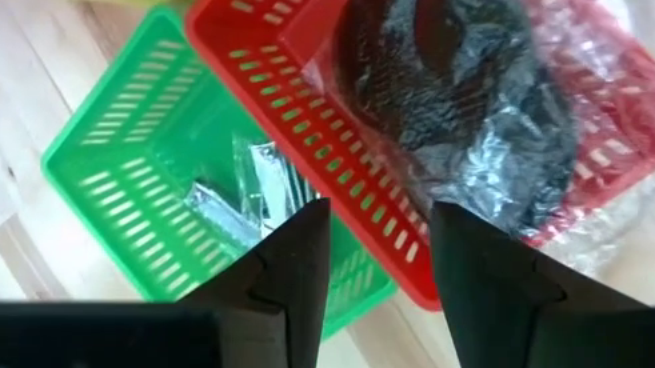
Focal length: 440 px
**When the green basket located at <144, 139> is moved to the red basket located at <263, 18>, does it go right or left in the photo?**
right

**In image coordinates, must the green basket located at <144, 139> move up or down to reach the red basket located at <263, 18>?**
up

